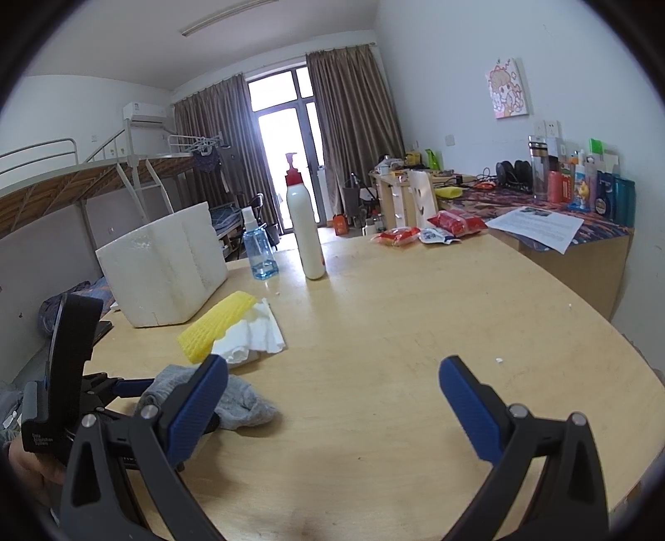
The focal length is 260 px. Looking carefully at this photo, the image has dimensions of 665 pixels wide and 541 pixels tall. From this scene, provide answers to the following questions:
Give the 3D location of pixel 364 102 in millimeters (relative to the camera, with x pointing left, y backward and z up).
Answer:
(-432, -2832, 2476)

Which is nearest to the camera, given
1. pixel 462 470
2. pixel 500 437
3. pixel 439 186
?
pixel 500 437

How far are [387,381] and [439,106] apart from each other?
2.199 m

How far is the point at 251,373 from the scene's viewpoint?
8.97 inches

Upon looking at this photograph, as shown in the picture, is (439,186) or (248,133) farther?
(248,133)

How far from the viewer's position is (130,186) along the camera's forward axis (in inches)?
50.65

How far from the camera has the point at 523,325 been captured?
0.666 ft

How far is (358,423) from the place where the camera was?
161 mm

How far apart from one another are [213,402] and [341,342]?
0.172m

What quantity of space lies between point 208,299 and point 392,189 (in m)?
1.676

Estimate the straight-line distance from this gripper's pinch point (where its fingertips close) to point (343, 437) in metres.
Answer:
0.073

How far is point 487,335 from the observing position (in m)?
0.208

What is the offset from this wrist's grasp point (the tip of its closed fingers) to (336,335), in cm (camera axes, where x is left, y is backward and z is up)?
(-0.3, -13.2, -1.7)

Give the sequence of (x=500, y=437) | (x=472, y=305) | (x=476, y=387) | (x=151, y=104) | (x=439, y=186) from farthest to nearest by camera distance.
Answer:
1. (x=151, y=104)
2. (x=439, y=186)
3. (x=472, y=305)
4. (x=476, y=387)
5. (x=500, y=437)

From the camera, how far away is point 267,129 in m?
3.200

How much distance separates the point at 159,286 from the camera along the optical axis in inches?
12.29

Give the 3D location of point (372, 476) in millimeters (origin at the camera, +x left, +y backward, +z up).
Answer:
(-24, -121, -117)

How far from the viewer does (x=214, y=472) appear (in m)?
0.131

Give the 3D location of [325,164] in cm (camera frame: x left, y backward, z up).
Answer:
(10.5, -329.4, 166.9)

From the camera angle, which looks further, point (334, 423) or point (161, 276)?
point (161, 276)

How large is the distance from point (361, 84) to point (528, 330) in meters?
3.761

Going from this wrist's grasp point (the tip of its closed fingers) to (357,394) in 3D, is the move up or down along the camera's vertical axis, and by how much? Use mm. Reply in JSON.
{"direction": "down", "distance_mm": 50}

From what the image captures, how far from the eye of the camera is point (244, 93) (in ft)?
9.142

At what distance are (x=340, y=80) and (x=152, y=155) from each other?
102.57 inches

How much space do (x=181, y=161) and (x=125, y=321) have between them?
2.772 meters

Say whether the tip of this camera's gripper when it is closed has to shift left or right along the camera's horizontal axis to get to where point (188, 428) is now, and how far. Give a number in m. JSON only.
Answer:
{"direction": "left", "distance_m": 0.049}

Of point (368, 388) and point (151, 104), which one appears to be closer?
point (368, 388)
